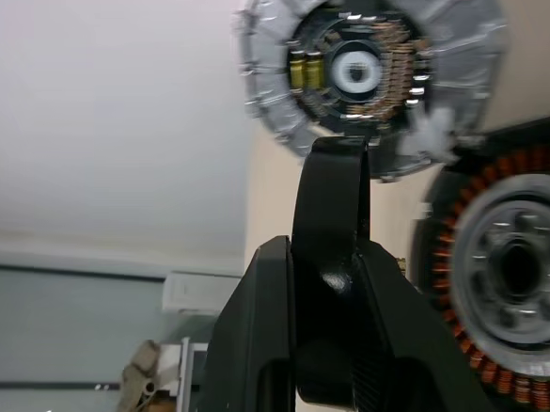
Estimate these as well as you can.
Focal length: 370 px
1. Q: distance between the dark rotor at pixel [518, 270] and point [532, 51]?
Around 0.086 m.
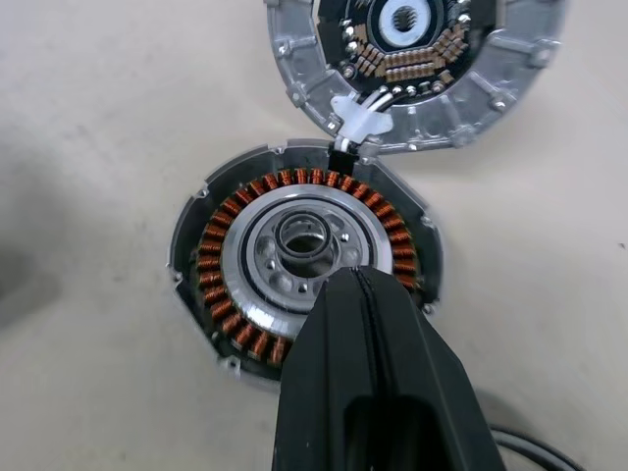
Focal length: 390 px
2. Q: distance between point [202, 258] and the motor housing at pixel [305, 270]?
Around 0.037 m.
